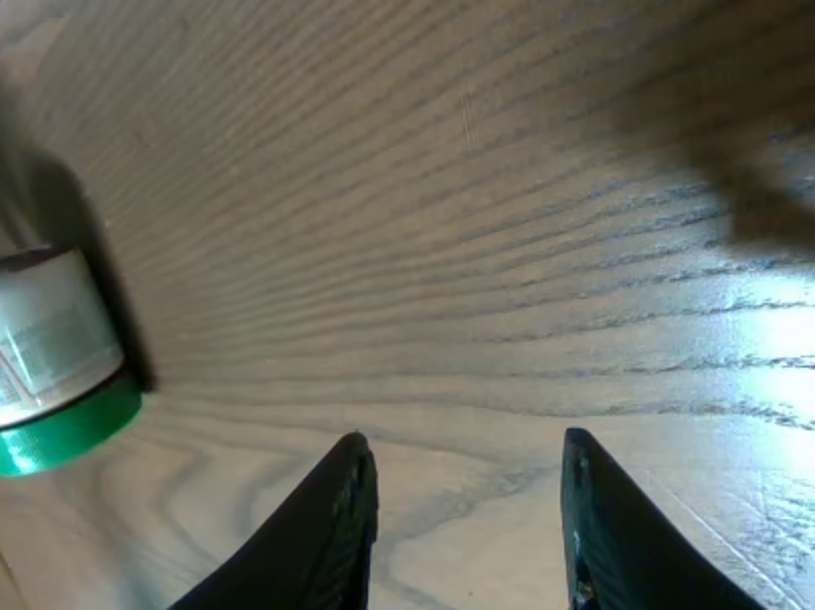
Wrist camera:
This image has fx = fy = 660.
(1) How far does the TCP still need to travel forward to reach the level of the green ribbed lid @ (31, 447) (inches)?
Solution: 5.8in
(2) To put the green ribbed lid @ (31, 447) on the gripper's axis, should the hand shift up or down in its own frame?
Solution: Down
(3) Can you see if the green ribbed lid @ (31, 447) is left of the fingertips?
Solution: Yep
